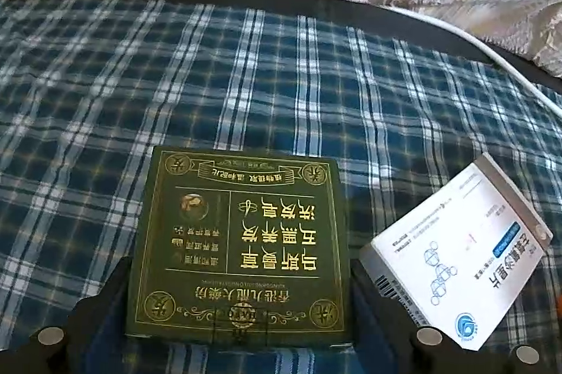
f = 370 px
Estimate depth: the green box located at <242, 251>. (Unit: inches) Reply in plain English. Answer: The green box located at <242, 251> sits 4.1 in from the camera.
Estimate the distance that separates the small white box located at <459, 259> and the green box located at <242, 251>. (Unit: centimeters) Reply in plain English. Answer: The vector from the small white box located at <459, 259> to the green box located at <242, 251> has a length of 9.1 cm.
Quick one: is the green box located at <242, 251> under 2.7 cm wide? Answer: No.
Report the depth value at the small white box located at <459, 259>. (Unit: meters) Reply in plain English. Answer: Looking through the camera, the small white box located at <459, 259> is about 0.124 m away.
